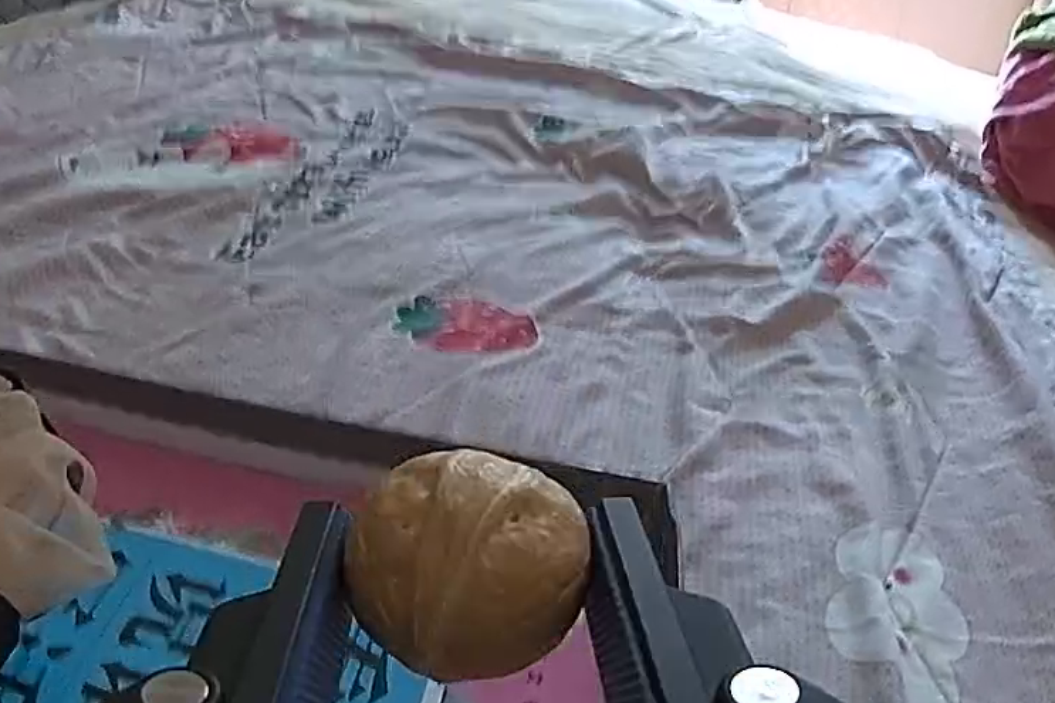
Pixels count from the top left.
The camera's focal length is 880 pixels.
Any idea how wide the tan wrinkled walnut is?

approximately 3.1 centimetres

distance camera the tan wrinkled walnut

approximately 10.2 centimetres

